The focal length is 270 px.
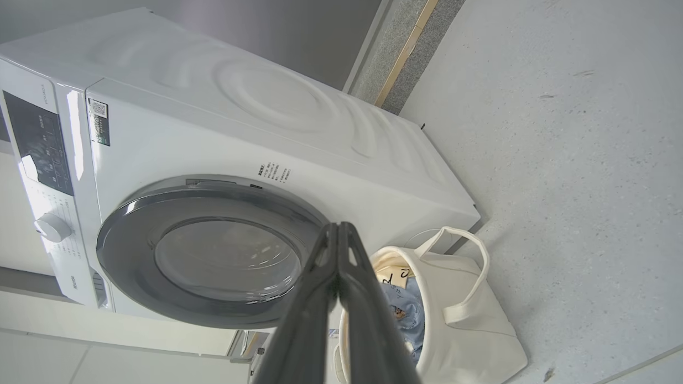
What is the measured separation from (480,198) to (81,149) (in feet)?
2.449

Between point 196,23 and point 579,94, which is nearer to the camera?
point 579,94

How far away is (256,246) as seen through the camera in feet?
1.988

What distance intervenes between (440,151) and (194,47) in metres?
0.672

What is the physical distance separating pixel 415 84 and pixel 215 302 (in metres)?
0.973

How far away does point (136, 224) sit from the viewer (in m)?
0.452

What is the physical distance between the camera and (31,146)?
386mm

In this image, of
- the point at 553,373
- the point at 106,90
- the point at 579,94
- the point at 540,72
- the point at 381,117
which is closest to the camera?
the point at 106,90

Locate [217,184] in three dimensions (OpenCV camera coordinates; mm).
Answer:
(-189, -12, 413)

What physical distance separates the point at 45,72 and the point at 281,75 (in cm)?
43.4

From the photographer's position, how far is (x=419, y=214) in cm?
54.2

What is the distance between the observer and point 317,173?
1.474 ft

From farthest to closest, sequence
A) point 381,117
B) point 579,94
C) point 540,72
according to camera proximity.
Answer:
1. point 381,117
2. point 540,72
3. point 579,94

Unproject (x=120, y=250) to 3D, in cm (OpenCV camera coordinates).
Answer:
(-41.4, 11.0, 49.8)

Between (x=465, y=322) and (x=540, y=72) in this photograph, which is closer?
(x=465, y=322)

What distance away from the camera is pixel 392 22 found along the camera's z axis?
105.6cm

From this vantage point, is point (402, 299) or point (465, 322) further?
point (402, 299)

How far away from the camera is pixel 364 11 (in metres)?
1.158

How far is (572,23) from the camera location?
532 millimetres

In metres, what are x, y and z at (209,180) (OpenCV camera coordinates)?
(-0.203, -0.018, 0.415)

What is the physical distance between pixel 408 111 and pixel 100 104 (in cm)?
90.6

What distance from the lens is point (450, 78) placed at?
859mm

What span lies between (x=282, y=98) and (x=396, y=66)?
0.583 metres
